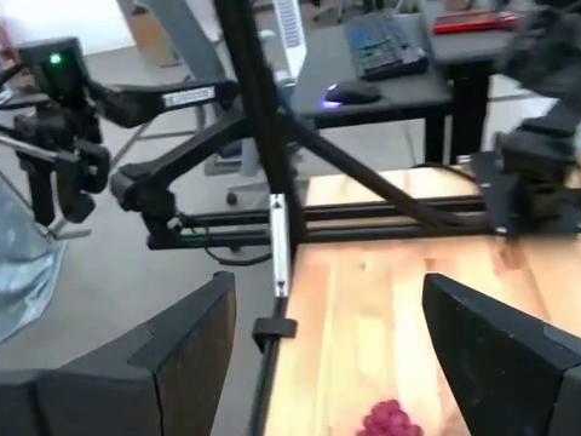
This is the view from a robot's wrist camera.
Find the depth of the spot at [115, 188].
628 mm
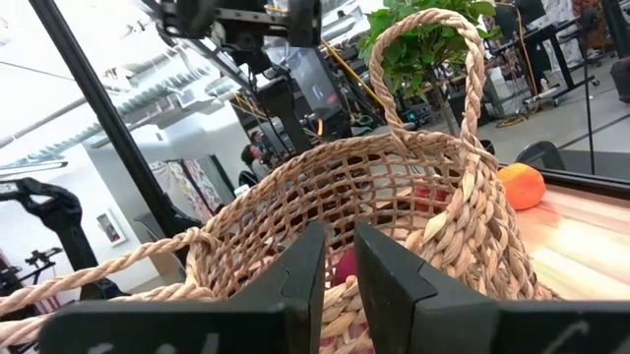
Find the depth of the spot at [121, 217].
5028 mm
